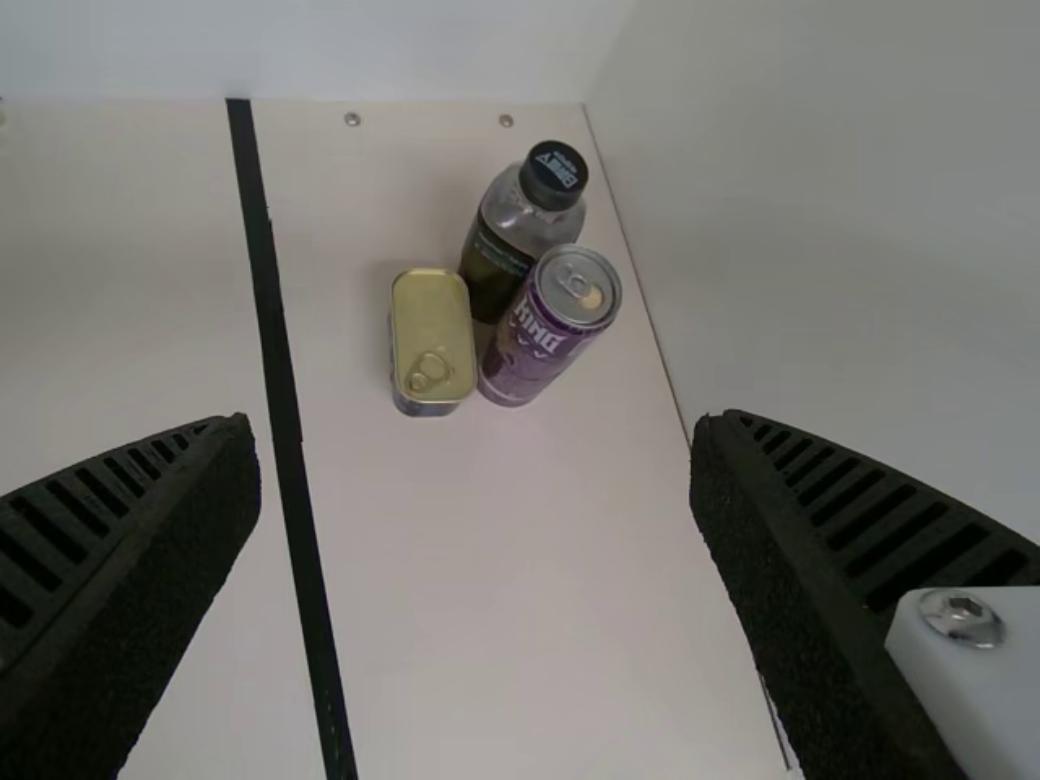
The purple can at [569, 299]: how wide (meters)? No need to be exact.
The purple can at [569, 299]: about 0.05 meters.
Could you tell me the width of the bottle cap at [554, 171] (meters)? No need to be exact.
That'd be about 0.04 meters.
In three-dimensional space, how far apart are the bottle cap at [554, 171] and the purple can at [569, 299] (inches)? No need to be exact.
Best guess: 3 inches.
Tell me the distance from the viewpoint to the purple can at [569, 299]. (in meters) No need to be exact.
I'd estimate 0.37 meters.
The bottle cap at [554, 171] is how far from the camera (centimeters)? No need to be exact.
It's about 38 centimeters away.
